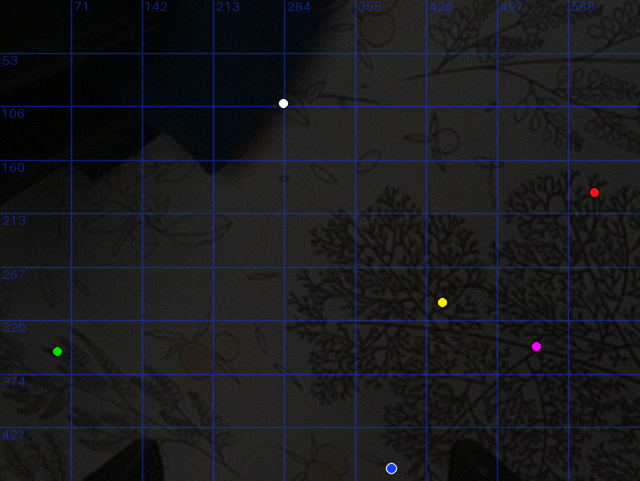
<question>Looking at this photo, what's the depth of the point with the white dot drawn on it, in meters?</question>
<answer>0.228 meters</answer>
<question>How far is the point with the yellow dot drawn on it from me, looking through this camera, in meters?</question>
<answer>0.216 meters</answer>
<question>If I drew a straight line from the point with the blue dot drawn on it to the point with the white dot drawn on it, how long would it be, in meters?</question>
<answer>0.094 meters</answer>
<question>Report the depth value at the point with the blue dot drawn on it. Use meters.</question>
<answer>0.228 meters</answer>
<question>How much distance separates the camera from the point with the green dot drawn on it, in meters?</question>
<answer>0.275 meters</answer>
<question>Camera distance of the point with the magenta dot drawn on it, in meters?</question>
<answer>0.207 meters</answer>
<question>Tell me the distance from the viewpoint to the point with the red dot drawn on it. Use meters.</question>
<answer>0.197 meters</answer>
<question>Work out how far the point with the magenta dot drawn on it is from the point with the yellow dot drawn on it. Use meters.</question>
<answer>0.024 meters</answer>
